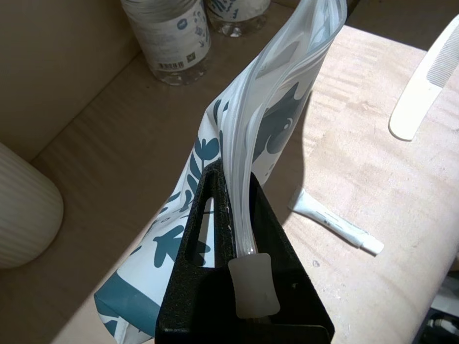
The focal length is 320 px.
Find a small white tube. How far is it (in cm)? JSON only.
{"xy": [335, 224], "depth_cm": 23.6}
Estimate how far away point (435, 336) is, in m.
0.653
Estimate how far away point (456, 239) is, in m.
0.232
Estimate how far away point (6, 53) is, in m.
0.251
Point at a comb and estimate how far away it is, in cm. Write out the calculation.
Location: (436, 73)
Endpoints: (419, 63), (447, 80)
Size in the image = √((447 - 419)² + (80 - 63)²) = 33 px
Actual size ≈ 2.8 cm
Distance = focal length × actual size / size in the image = 320 × 2.8 / 33 = 27.2 cm
